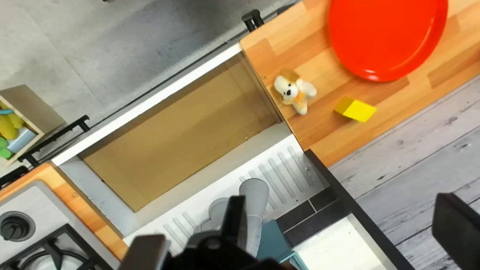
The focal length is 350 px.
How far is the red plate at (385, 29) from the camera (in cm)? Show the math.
True size ≈ 16.3 cm
Edges: (331, 39), (439, 39)
Apparent size = 439 - 331 = 108 px
Depth = focal length · true size / apparent size = 350 · 16.3 / 108 = 52.8 cm
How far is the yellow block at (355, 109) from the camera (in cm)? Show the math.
True size ≈ 5.3 cm
Edges: (338, 103), (371, 115)
Apparent size = √((371 - 338)² + (115 - 103)²) = 35 px
Depth = focal length · true size / apparent size = 350 · 5.3 / 35 = 53.0 cm
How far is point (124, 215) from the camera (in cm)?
61.6
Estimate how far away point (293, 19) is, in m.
0.483
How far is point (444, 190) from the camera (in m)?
0.399
